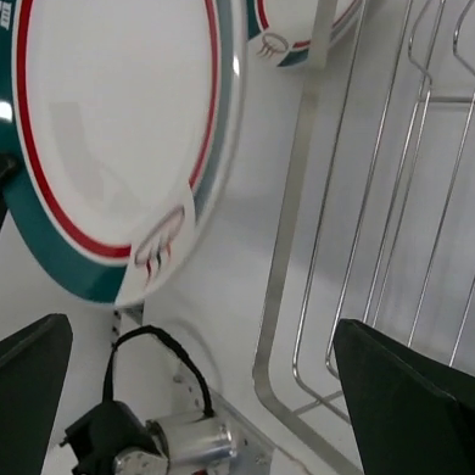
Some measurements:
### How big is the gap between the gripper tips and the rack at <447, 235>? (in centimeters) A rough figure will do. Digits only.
24

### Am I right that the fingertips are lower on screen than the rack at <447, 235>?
yes

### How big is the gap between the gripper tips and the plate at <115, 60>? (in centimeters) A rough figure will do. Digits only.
14

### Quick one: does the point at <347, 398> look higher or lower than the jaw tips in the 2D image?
lower

